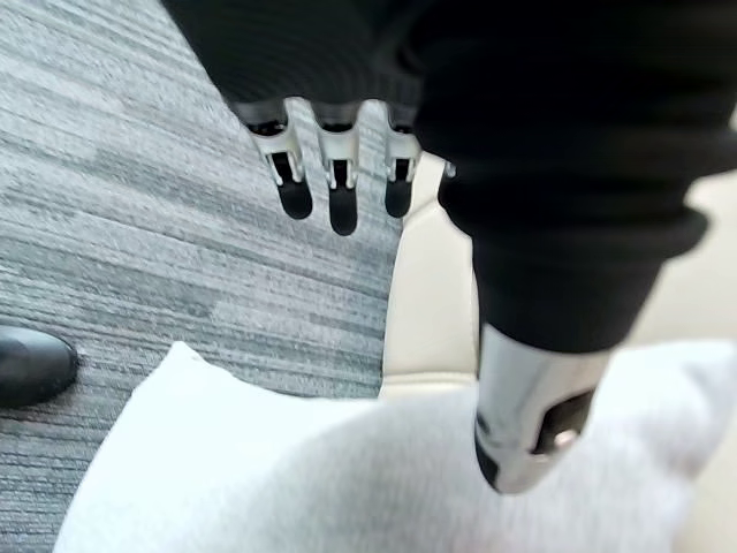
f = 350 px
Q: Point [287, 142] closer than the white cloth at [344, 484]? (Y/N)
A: N.
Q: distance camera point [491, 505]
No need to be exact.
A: 10 centimeters.
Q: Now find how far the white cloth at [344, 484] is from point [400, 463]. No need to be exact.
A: 2 centimeters.
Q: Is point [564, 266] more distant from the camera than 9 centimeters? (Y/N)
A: N.
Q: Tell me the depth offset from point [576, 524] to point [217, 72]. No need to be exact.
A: -4 centimeters.
